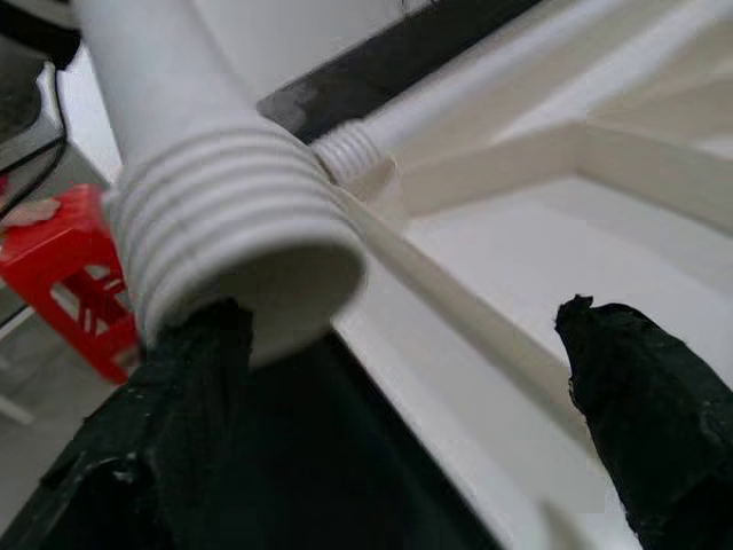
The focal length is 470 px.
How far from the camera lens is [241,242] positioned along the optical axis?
0.091 meters

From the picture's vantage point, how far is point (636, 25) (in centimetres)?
33.2

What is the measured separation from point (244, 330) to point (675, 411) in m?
0.074

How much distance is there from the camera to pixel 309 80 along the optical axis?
1.642 ft

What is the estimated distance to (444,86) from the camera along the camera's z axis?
31.0 cm

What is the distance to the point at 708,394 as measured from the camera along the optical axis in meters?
0.067

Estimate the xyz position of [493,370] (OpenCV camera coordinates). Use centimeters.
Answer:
(5.1, 4.2, 18.7)

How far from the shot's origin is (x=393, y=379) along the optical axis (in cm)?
19.5

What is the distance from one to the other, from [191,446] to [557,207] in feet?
0.735

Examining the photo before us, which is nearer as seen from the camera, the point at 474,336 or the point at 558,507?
the point at 558,507

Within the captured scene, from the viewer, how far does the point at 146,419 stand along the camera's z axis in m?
0.064

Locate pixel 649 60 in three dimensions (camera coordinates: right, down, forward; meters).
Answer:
(0.188, -0.137, 0.305)

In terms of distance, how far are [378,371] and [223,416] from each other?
0.121 meters

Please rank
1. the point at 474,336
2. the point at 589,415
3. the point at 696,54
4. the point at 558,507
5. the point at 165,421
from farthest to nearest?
the point at 696,54
the point at 474,336
the point at 558,507
the point at 589,415
the point at 165,421

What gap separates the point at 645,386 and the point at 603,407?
0.045ft

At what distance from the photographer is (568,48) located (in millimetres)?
326

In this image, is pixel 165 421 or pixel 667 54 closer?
pixel 165 421

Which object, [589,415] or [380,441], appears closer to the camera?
[589,415]

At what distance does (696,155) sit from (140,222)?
0.234 m

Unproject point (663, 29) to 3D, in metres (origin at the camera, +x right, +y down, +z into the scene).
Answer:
(0.208, -0.166, 0.323)

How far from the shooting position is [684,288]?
0.188 m

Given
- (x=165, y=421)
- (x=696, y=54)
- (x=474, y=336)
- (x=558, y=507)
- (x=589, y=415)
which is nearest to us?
(x=165, y=421)

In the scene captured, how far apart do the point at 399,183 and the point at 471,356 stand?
0.385 feet
